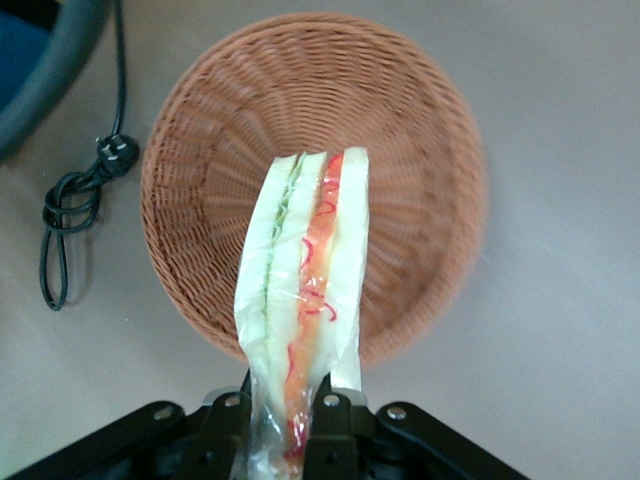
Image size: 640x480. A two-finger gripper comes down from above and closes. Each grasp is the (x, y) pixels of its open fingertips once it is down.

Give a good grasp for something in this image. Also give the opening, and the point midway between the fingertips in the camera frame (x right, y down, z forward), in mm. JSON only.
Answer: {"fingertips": [[65, 167], [106, 220]], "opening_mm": 80, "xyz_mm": [-265, -57, 432]}

